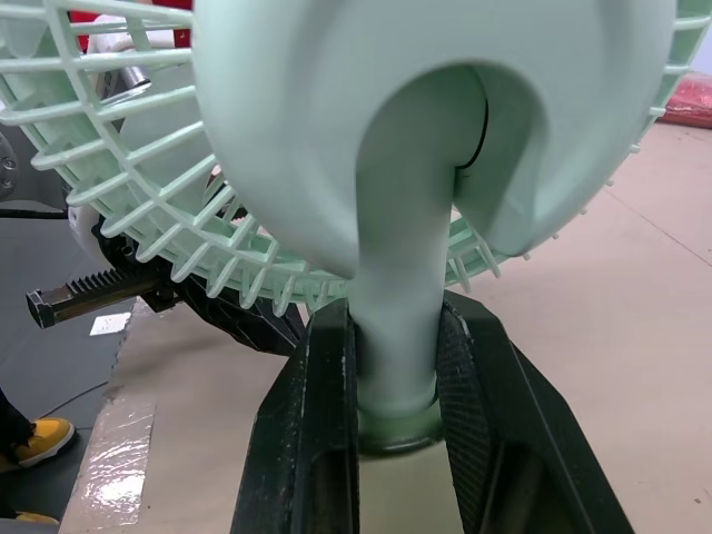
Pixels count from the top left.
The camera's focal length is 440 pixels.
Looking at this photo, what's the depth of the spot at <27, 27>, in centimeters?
around 6.3 centimeters
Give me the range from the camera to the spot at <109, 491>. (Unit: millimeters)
around 186 millimeters
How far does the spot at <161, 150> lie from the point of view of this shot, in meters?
around 0.074 meters
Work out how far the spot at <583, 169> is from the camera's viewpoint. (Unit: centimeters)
around 5.6 centimeters
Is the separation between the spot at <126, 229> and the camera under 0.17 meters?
yes
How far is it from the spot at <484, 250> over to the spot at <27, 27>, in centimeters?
around 9.2 centimeters
